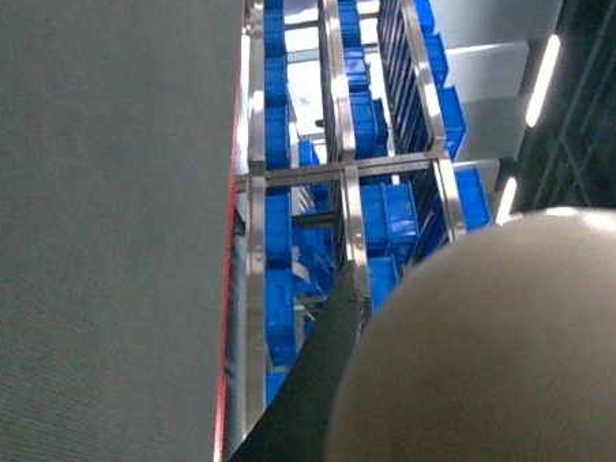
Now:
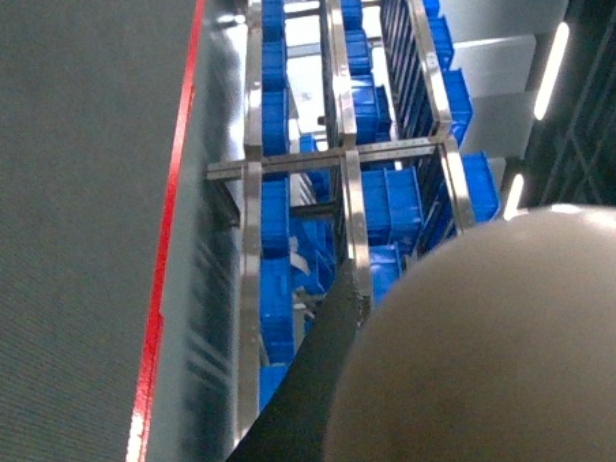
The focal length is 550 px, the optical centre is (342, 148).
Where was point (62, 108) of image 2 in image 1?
[176, 244]
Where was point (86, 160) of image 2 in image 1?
[189, 274]
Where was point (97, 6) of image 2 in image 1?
[186, 153]
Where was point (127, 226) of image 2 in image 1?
[210, 312]
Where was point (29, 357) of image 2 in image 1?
[174, 419]
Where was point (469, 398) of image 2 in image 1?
on the gripper
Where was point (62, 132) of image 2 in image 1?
[177, 262]
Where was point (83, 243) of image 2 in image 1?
[191, 334]
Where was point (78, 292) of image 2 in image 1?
[191, 369]
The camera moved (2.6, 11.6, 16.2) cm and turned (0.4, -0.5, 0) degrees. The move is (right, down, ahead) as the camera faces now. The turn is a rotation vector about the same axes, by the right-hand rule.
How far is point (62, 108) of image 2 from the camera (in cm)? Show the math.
Same point in image 1: (176, 244)
Lens distortion: small
With the camera's turn undone = (176, 244) rotated by (-0.4, 0.5, 0) degrees = (181, 248)
Disparity in y = 248 - 108 = 140 px
Pixels from centre = 248 - 148 = 100 px
Depth = (focal length * move down - pixels from centre * move ahead) / disparity = (550 * 11.6 - 100 * 16.2) / 140 = (6380 - 1620) / 140 = 4760 / 140 = 34.0 cm
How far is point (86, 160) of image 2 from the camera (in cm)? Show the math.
Same point in image 1: (189, 274)
Lens distortion: small
With the camera's turn undone = (189, 274) rotated by (-0.4, 0.5, 0) degrees = (194, 278)
Disparity in y = 278 - 160 = 118 px
Pixels from centre = 278 - 148 = 130 px
Depth = (focal length * move down - pixels from centre * move ahead) / disparity = (550 * 11.6 - 130 * 16.2) / 118 = (6380 - 2106) / 118 = 4274 / 118 = 36.2 cm
